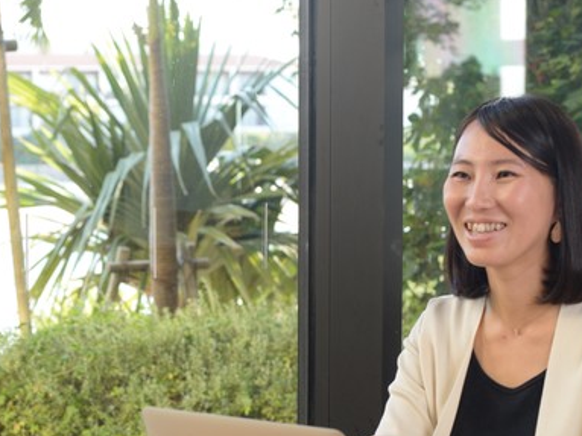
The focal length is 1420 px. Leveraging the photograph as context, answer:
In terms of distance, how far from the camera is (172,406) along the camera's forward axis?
2809mm

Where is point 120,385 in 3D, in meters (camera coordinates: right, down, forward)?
(-0.33, 0.32, 2.72)

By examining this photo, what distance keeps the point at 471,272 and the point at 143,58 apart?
783 millimetres

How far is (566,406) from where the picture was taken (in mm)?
2202

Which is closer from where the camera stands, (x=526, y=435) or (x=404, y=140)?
(x=526, y=435)

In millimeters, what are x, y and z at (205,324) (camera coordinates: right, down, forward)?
(-172, 215, 2872)

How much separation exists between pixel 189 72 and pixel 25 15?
408mm

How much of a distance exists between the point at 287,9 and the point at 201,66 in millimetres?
223

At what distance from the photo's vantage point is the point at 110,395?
8.87 ft

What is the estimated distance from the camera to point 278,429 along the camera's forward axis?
1656 mm

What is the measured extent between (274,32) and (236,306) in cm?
57

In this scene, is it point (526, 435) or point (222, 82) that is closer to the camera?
point (526, 435)

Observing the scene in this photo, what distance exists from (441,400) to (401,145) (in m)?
0.66

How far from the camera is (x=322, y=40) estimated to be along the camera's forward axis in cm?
286

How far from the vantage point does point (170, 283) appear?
2825 mm

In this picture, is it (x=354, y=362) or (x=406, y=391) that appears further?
(x=354, y=362)

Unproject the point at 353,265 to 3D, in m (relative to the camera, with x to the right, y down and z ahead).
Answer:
(0.12, 0.09, 2.83)

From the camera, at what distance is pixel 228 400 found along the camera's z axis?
9.55ft

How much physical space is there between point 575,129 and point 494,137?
133 millimetres

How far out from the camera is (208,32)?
287cm

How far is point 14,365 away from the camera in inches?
100
